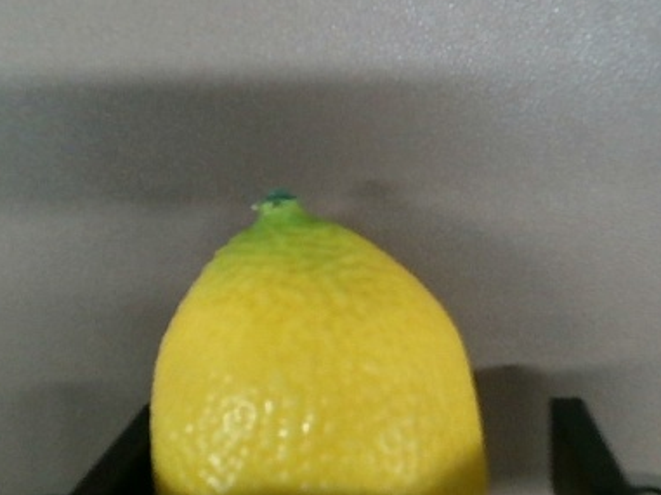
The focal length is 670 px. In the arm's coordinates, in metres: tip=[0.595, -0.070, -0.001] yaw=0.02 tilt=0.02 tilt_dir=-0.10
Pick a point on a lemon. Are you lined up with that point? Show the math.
Lemon: pixel (313, 403)
Going straight down, the gripper lands at: (367, 414)
Gap right in the image ≈ -0.006 m
Gap up in the image ≈ 0.027 m
Image right, in the arm's axes = (cos(yaw), sin(yaw)) = (cos(0.02), sin(0.02)) = (1.000, 0.020)
Image up, in the arm's axes = (-sin(yaw), cos(yaw)) = (-0.020, 1.000)
Move = gap right · image right + gap up · image up = -0.006 · (1.000, 0.020) + 0.027 · (-0.020, 1.000) = (-0.007, 0.027) m
New position = tip + move = (0.595, -0.070) + (-0.007, 0.027) = (0.588, -0.043) m
Distance to move = √((-0.007)² + 0.027²) = 0.028 m
Lined up (within 0.02 m)? 0.028 ≥ 0.02, so no
